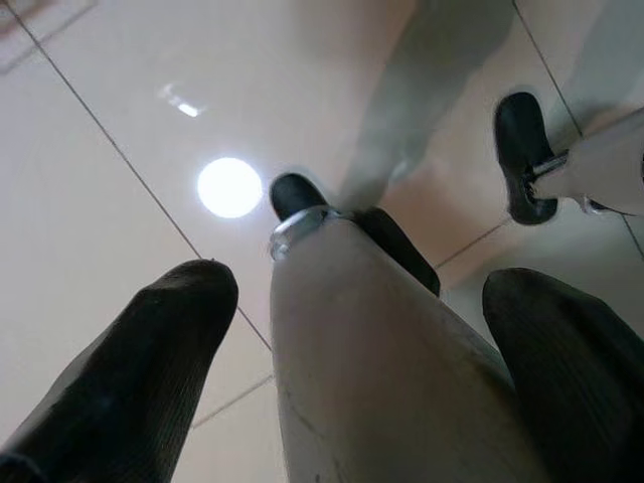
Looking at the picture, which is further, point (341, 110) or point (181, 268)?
point (341, 110)

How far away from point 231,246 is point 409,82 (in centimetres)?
33.6

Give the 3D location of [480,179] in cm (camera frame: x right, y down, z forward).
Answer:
(22.3, -8.8, 58.9)

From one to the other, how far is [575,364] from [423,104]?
0.54 m

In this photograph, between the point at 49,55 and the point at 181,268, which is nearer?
the point at 181,268

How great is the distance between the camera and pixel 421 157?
578 mm

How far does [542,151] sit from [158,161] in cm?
51.6

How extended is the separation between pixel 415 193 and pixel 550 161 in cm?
17.6

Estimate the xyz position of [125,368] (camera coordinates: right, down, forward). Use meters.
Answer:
(-0.030, 0.019, 0.061)

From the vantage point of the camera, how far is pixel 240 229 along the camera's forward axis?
58.8 centimetres

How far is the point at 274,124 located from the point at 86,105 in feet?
0.83

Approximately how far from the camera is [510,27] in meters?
0.55

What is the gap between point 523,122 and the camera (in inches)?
20.98

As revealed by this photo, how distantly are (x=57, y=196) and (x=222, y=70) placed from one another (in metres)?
0.29

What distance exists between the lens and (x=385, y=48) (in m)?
0.54

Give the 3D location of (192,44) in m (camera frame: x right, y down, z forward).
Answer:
(-0.173, -0.255, 0.531)

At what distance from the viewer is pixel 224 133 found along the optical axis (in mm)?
560

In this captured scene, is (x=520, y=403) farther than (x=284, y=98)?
No

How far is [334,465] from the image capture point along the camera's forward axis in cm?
8.9

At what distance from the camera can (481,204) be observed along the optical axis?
0.60 metres

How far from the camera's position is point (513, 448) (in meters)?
0.08
